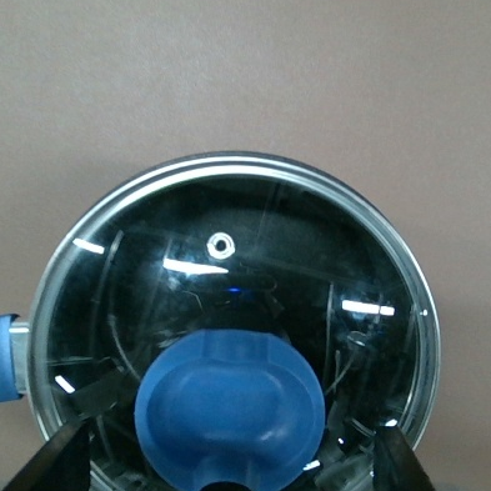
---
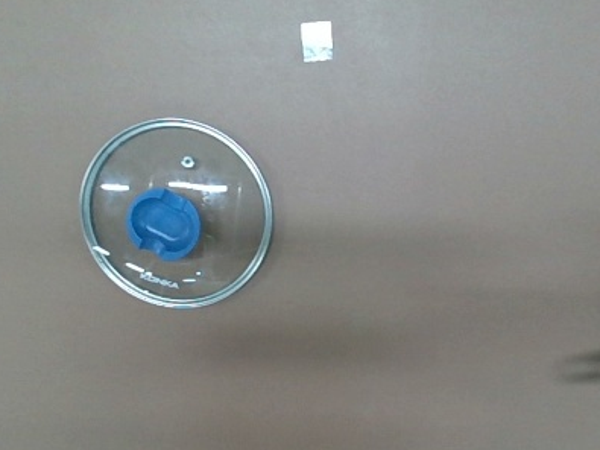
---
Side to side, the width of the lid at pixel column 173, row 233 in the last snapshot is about 17.0 cm.
